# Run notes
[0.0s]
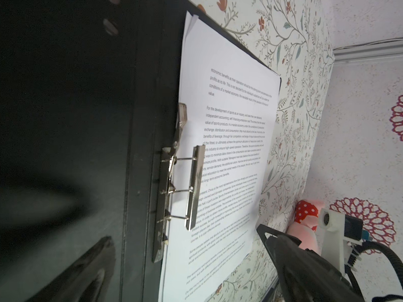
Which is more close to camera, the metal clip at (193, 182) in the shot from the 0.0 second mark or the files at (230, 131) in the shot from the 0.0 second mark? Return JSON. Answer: {"result": "metal clip"}
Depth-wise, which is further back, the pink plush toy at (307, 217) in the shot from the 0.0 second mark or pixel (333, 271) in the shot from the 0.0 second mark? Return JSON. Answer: {"result": "pink plush toy at (307, 217) in the shot from the 0.0 second mark"}
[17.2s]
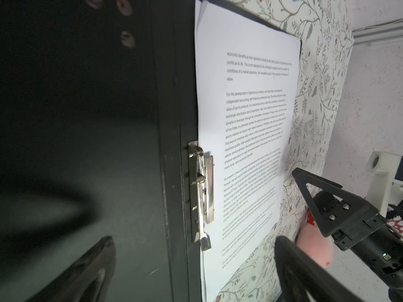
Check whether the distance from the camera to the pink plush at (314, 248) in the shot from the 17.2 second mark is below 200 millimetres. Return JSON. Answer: {"result": false}
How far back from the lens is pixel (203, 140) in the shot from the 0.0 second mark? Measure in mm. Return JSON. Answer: {"result_mm": 165}
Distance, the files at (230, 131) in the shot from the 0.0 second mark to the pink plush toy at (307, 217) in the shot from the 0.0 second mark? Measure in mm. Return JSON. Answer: {"result_mm": 478}
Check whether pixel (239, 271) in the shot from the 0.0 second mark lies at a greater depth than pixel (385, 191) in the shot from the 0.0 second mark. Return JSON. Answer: {"result": false}
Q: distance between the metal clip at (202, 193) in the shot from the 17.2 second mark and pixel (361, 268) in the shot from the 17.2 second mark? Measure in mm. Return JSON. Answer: {"result_mm": 704}
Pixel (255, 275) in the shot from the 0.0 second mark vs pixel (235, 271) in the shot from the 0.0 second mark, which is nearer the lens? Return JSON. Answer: {"result": "pixel (235, 271) in the shot from the 0.0 second mark"}
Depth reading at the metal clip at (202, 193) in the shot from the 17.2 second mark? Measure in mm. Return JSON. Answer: {"result_mm": 164}
